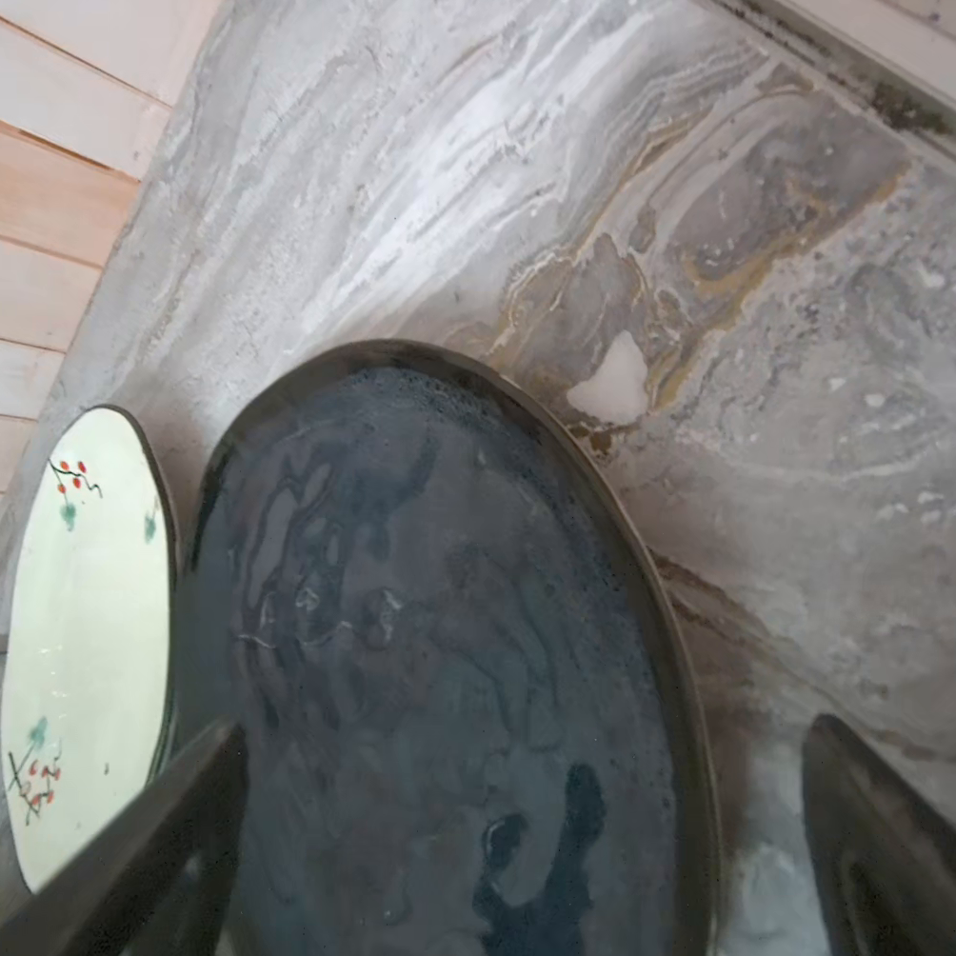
Input: Can you tell how far the black plate at pixel (423, 624) is from the camera?
Output: 16cm.
Input: does the tool need to go right to center on the cream plate at pixel (92, 580)
True or false?
Output: False.
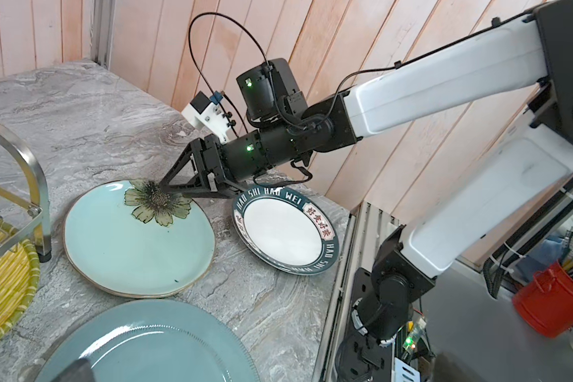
Input: Can you tell how far the pale celadon plate at pixel (139, 259) is from the camera?
Output: 46cm.
Input: does the tool need to go right to center on the pale celadon plate at pixel (139, 259)
True or false?
Output: False.
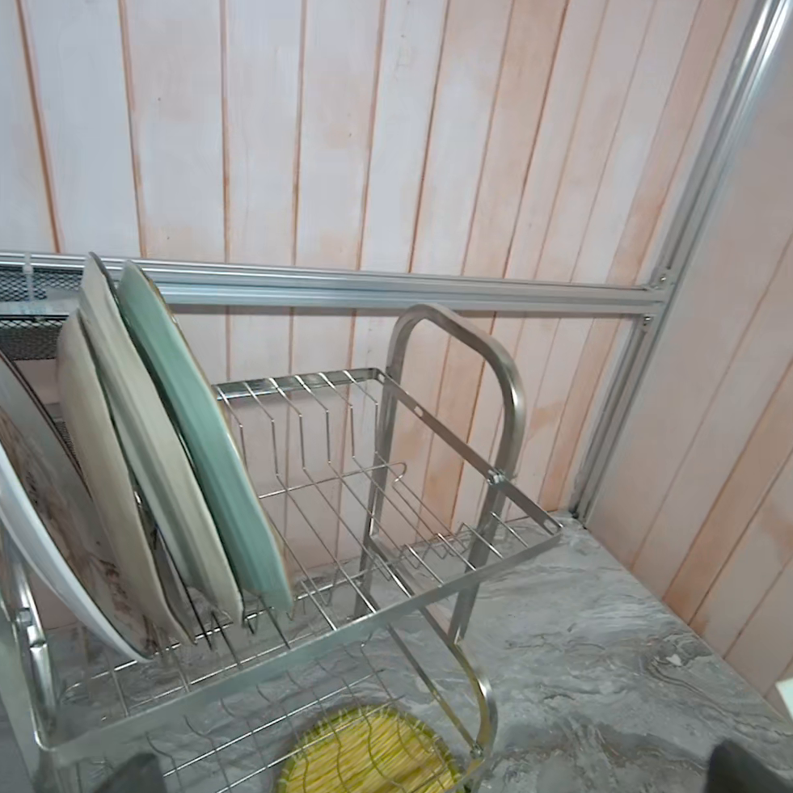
Input: Can you tell how far the celadon plate at pixel (178, 373) is from the camera?
Output: 22cm.
Input: does the tool need to go right to center on the celadon plate at pixel (178, 373)
True or false?
Output: False.
